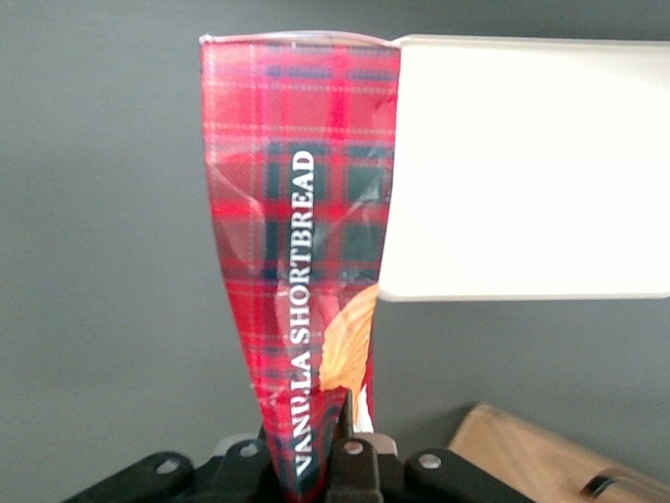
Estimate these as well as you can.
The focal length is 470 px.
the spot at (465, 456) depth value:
54 centimeters
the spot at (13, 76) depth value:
45 centimeters
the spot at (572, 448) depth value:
58 centimeters
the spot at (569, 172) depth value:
50 centimeters
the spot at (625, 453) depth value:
59 centimeters
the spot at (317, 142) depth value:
10 centimeters
